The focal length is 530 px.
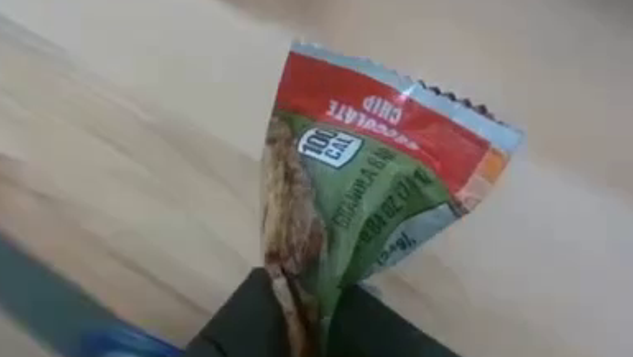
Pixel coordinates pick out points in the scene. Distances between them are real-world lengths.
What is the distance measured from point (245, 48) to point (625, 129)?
0.123 metres

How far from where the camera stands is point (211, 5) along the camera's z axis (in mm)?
197

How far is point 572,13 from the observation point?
18.0 cm

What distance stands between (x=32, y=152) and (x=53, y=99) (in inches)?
0.90

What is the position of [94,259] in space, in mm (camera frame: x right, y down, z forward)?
(-84, 30, 192)

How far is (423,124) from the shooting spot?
9.6cm

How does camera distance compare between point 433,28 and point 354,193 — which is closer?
point 354,193

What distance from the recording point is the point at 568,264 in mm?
171

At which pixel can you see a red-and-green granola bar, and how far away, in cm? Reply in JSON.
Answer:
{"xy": [372, 180], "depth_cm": 9.5}

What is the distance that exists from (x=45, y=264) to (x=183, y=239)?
5.9 centimetres

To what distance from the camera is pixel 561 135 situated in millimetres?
176

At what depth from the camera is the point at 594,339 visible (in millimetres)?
168

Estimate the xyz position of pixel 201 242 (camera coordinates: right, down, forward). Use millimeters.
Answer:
(-41, 23, 187)

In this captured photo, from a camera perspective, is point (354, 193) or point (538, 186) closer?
point (354, 193)

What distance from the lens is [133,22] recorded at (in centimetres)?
20.1

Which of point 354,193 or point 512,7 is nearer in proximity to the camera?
point 354,193

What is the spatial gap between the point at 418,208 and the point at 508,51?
10.6cm

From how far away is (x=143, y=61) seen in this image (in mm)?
198
